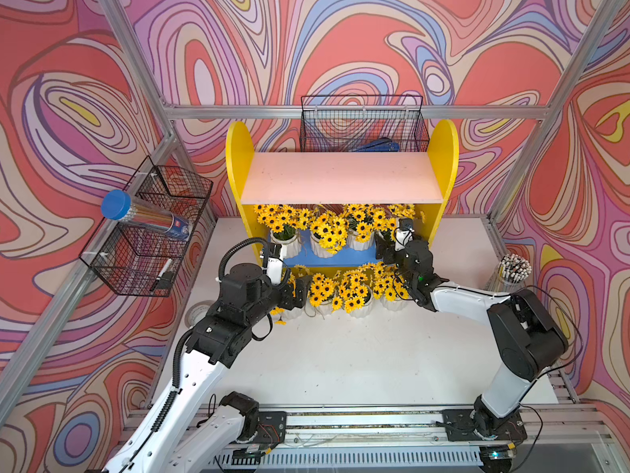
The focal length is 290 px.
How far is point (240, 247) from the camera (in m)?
0.483
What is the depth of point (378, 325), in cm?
92.1
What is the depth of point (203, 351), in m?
0.470
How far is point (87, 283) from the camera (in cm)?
61.0
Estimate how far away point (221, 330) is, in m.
0.490
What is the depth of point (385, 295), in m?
0.879
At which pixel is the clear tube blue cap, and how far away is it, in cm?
(117, 205), 64.0 cm
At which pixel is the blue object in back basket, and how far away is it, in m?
(384, 145), 0.903 m
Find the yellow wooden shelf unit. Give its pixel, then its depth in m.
(310, 209), 0.904 m
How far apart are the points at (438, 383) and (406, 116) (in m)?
0.792
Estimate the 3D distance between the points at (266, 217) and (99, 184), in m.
0.385
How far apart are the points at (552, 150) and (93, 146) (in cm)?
127.8
